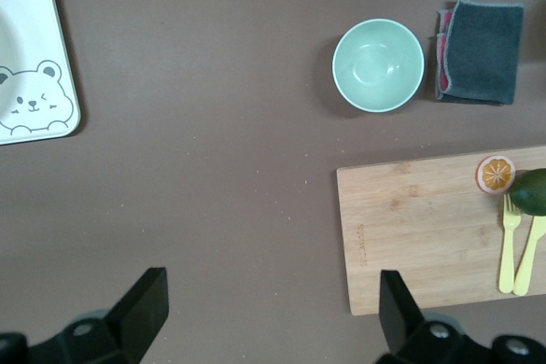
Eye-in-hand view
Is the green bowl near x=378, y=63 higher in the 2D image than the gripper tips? yes
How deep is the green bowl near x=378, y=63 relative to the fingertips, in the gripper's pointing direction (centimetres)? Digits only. 35.7
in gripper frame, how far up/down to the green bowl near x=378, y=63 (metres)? 0.135 up
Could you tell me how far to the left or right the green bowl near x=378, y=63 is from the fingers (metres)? 0.122 right
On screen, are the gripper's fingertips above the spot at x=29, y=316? yes
